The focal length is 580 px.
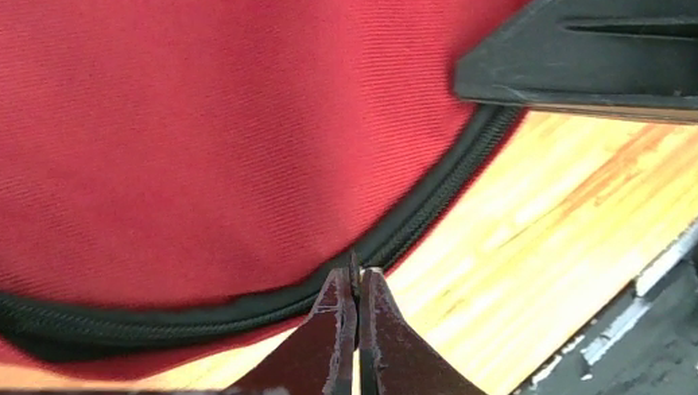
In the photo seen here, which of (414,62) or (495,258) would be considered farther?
(495,258)

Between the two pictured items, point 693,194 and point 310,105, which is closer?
point 310,105

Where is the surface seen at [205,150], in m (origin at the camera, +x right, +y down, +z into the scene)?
(-0.043, -0.014, 0.177)

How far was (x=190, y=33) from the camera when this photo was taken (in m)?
0.173

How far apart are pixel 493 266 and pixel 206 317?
15.1cm

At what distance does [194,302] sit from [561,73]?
13.2cm

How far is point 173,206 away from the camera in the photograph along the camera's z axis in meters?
0.175

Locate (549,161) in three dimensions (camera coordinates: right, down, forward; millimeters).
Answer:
(101, -18, 292)

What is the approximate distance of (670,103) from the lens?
15.7 cm

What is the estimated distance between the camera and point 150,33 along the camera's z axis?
169 mm

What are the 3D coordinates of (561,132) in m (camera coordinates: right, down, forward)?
(0.108, -0.033, 0.295)

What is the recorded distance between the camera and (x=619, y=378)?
0.318 metres

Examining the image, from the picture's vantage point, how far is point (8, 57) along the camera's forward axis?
154 mm

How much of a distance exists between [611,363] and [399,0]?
0.238 metres

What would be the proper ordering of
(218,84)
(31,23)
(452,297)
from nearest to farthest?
(31,23) < (218,84) < (452,297)

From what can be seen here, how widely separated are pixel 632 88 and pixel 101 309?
167 millimetres

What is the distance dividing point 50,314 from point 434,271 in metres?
0.158

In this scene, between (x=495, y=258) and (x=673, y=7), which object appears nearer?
(x=673, y=7)

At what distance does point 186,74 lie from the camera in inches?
6.83

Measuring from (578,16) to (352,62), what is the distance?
0.069 meters

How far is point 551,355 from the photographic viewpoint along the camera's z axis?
11.77 inches

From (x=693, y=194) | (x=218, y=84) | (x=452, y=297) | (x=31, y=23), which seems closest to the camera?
(x=31, y=23)

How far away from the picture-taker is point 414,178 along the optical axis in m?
0.195
